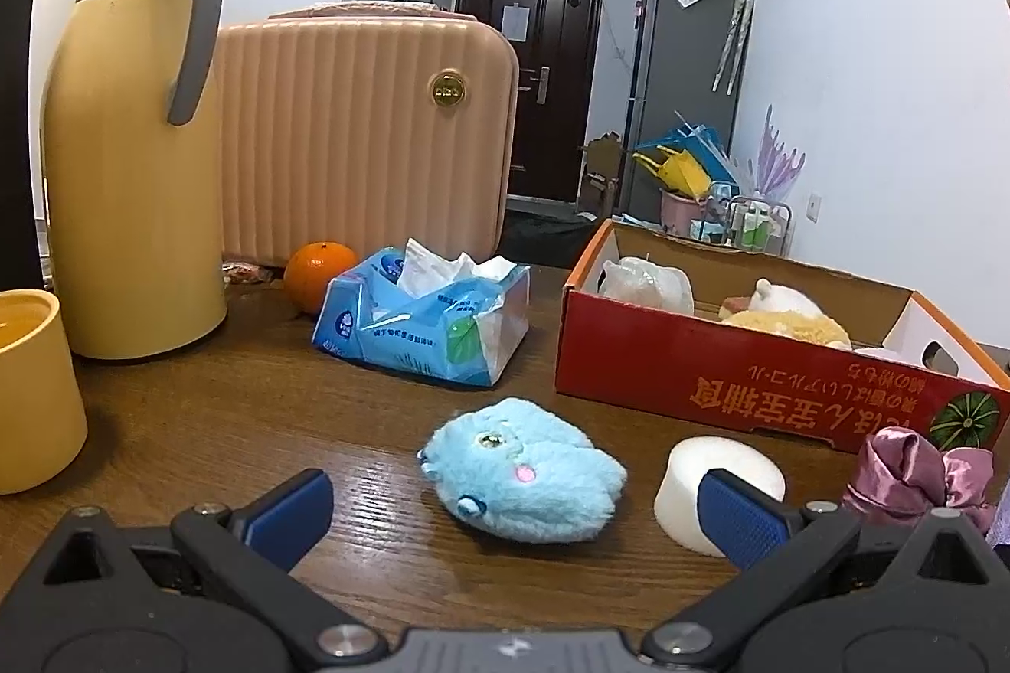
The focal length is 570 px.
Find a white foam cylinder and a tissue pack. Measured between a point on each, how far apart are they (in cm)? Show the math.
White foam cylinder: at (681, 494), depth: about 24.9 cm
Tissue pack: at (429, 320), depth: about 36.2 cm
Offset across the image: about 15.5 cm
Depth offset = 36.2 - 24.9 = 11.3 cm
Straight-line distance = sqrt(offset across the image^2 + depth offset^2) = sqrt(15.5^2 + 11.3^2) = 19.2 cm
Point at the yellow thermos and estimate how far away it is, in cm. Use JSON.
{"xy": [130, 144], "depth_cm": 28.2}
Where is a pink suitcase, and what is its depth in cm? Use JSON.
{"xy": [360, 136], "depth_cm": 44.6}
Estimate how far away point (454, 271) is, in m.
0.383
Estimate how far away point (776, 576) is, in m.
0.072
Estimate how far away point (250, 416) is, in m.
0.305
